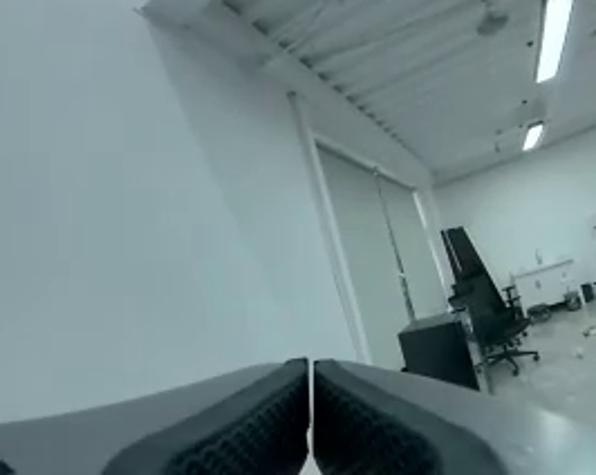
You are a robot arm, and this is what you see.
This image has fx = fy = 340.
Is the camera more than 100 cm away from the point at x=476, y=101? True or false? true
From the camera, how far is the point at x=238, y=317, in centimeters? about 120.8 cm
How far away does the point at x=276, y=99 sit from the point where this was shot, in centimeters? about 188.5 cm
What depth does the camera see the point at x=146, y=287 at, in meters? about 0.938 m
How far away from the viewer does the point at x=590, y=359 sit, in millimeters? about 2546 mm
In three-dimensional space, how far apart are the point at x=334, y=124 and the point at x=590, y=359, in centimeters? about 327.1 cm
